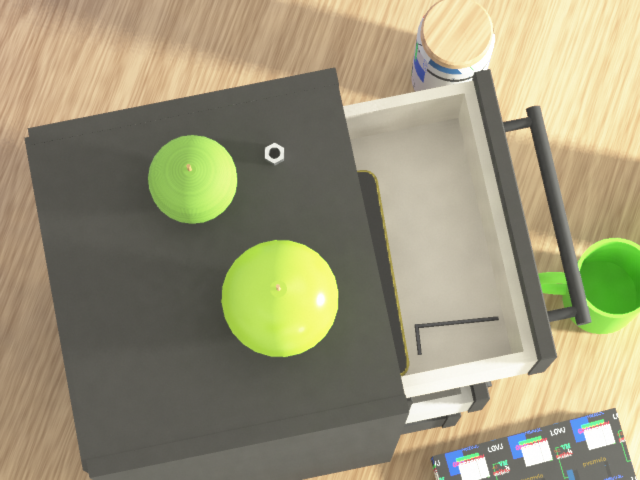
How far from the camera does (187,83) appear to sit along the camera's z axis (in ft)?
5.497

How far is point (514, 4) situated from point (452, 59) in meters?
0.186

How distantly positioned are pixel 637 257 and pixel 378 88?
0.960ft

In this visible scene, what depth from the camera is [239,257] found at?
3.874 ft

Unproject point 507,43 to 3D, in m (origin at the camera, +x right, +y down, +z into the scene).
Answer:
(0.176, -0.185, 1.681)

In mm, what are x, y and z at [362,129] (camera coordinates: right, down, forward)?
(31, -82, 1322)

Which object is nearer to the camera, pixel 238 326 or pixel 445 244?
pixel 238 326

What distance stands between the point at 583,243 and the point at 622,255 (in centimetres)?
5.7

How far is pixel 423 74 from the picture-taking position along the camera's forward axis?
159.2 cm

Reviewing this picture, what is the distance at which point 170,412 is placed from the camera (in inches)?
47.49

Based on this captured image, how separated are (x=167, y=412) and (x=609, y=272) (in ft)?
1.867

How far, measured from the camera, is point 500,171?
4.112 feet

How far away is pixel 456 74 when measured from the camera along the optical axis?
1.549 meters

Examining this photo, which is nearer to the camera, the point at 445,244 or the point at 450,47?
the point at 445,244

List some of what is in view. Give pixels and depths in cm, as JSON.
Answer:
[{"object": "mug", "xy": [604, 284], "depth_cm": 163.0}, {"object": "jar", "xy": [451, 44], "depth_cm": 153.4}]

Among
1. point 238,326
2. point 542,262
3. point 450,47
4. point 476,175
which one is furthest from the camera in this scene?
point 542,262

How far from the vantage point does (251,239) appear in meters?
1.230

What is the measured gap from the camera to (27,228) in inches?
64.90
